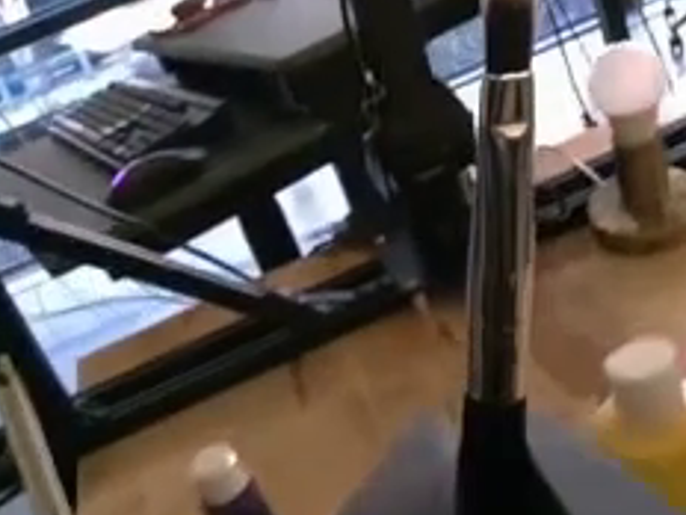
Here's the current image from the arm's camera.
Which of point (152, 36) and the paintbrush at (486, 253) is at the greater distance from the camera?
point (152, 36)
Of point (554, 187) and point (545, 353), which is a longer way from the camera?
point (554, 187)
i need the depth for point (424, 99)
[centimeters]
~75.1 centimeters
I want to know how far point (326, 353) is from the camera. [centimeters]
~78.8 centimeters
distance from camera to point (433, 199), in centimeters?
~79.7 centimeters
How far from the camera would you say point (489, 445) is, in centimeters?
~9.5 centimeters
